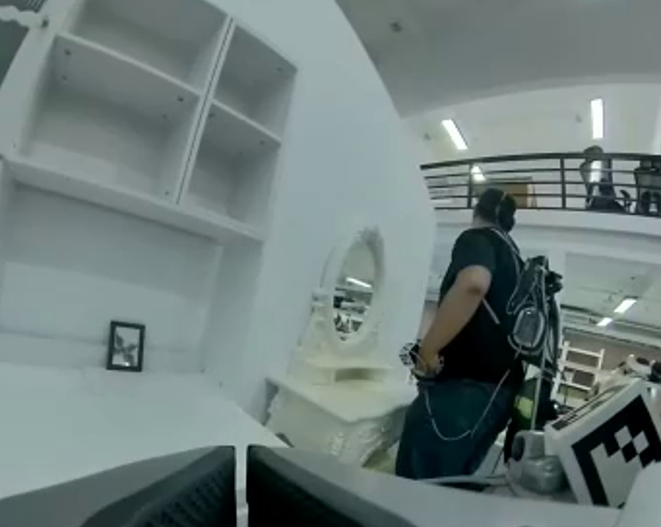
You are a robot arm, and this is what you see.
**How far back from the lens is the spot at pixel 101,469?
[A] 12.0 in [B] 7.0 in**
A

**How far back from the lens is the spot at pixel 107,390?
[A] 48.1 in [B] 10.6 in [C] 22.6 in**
C

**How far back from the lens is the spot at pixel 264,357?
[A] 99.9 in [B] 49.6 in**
B

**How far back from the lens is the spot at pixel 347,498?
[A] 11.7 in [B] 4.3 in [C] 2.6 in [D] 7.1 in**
C

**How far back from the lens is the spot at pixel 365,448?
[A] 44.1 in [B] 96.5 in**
A

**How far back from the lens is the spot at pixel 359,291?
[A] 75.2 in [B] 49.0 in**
A

